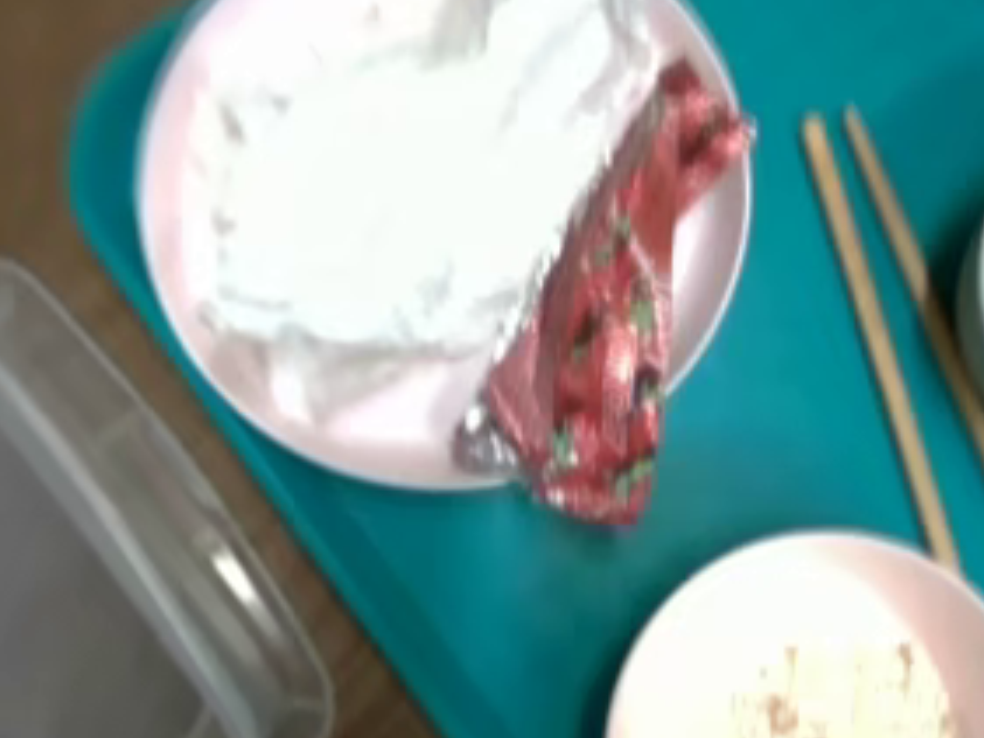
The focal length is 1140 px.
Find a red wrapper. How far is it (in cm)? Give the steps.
Location: (576, 382)
Edge pixels: (550, 502), (676, 65)
Apparent size = sqrt((676 - 550)^2 + (502 - 65)^2) = 455 px
True size ≈ 13.3 cm
Distance from the camera = focal length * true size / apparent size = 1140 * 13.3 / 455 = 33.3 cm
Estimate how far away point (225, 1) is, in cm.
34.7
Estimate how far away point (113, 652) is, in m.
0.342
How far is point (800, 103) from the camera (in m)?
0.375
